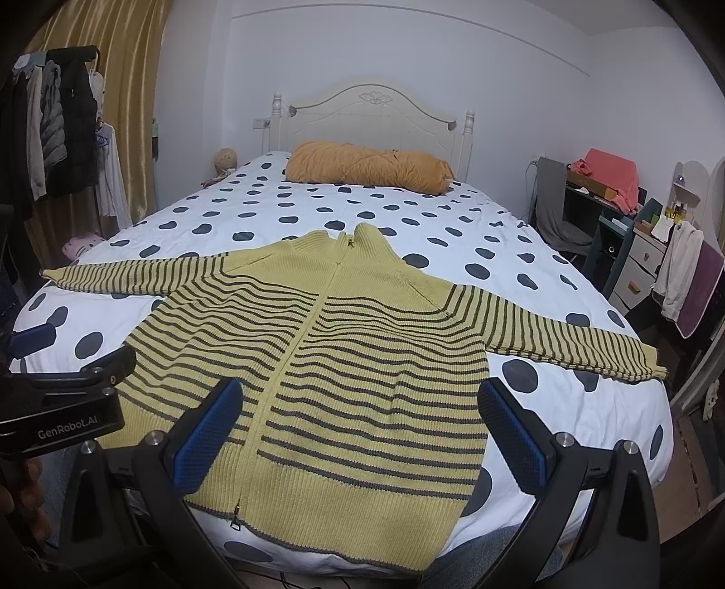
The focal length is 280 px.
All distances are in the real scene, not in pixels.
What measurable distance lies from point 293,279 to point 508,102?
2173mm

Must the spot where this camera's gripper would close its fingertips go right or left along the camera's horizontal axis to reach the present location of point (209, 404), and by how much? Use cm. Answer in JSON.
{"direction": "left", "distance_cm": 5.5}

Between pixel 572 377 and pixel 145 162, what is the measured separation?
8.016ft

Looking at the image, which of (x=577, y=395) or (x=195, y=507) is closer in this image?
(x=195, y=507)

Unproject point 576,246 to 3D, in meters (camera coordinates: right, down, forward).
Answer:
(1.420, -0.345, 1.393)

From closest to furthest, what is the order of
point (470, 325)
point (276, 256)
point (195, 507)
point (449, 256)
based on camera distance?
point (195, 507) < point (470, 325) < point (276, 256) < point (449, 256)

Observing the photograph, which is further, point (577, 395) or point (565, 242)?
point (565, 242)

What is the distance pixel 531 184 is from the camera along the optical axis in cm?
184.5

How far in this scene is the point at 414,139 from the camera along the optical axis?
1727 mm

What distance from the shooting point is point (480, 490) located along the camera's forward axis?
20.5 centimetres

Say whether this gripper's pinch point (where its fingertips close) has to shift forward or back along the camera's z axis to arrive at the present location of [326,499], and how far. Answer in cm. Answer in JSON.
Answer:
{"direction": "forward", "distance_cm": 7.1}

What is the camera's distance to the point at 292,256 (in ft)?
1.706

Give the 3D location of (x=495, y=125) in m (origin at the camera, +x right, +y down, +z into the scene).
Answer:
(1.035, -1.316, 1.622)

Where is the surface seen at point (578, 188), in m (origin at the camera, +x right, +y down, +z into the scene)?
(1.509, -0.762, 1.359)

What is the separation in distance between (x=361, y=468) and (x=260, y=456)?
0.097 meters

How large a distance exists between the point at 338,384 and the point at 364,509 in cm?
13.6

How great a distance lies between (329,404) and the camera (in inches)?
10.53

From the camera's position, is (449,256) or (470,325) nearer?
(470,325)

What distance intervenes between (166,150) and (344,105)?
4.675ft

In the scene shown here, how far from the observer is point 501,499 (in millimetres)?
194

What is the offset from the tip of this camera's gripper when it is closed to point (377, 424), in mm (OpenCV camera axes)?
(17, 89, 130)

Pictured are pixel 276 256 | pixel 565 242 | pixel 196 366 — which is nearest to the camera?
pixel 196 366

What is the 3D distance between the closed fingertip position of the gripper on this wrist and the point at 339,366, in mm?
183

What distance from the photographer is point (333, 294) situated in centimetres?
44.7

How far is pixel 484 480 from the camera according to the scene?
0.216 m

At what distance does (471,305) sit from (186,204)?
0.987 metres

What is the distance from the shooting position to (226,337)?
33.5 centimetres
